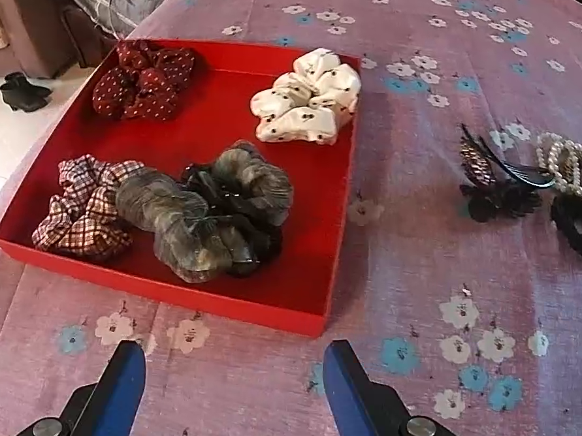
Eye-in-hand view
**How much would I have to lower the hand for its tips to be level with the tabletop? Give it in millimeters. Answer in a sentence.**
I'd estimate 101 mm.

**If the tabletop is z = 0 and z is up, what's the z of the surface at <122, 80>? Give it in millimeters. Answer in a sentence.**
Its height is 31 mm.

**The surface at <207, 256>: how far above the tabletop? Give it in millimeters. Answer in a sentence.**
Its height is 41 mm.

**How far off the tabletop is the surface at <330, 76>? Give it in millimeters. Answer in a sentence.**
Its height is 42 mm.

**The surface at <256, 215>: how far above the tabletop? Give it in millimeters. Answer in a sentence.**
Its height is 41 mm.

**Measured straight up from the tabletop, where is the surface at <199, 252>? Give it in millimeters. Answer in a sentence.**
It's 44 mm up.

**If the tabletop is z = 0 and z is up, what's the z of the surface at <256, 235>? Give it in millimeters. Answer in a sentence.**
Its height is 28 mm.

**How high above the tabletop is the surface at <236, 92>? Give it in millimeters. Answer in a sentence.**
It's 0 mm up.

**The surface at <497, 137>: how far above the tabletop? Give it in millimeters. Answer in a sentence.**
It's 0 mm up.

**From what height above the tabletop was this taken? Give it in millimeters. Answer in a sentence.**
The camera is at 231 mm.

